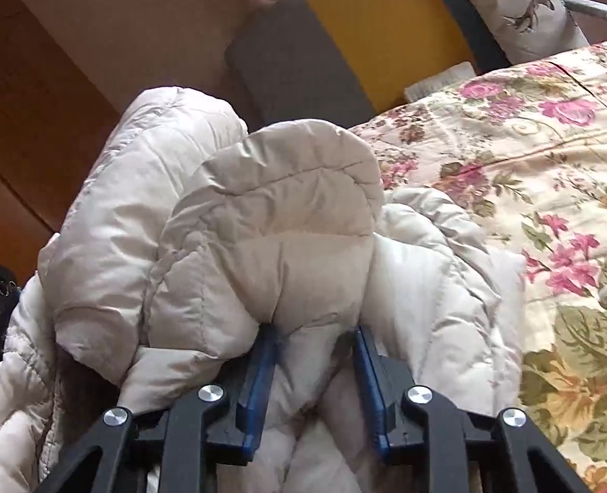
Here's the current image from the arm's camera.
distance between the spot at 189,80 and the jacket located at 270,222 (centimetres) ... 149.9
the jacket located at 270,222 depth (centimetres) ... 9.3
the spot at 451,239 depth (centimetres) ... 13.1
the spot at 253,189 depth (from camera) (centimetres) ... 9.2
